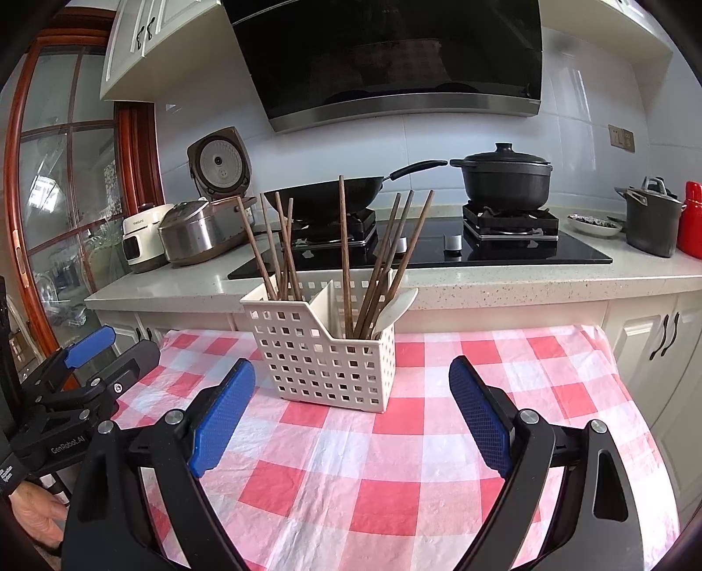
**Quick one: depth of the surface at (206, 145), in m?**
The surface at (206, 145) sits about 0.796 m away.

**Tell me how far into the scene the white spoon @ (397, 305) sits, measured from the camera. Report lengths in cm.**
I'd say 25.0 cm.

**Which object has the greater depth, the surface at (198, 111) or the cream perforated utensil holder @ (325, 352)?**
Probably the surface at (198, 111).

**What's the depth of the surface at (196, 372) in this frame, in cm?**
39.7 cm, roughly.

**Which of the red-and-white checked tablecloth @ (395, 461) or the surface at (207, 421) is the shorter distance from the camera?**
I'd say the surface at (207, 421).

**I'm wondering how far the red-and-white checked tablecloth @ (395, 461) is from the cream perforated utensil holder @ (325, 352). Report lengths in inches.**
My estimate is 5.3 in.

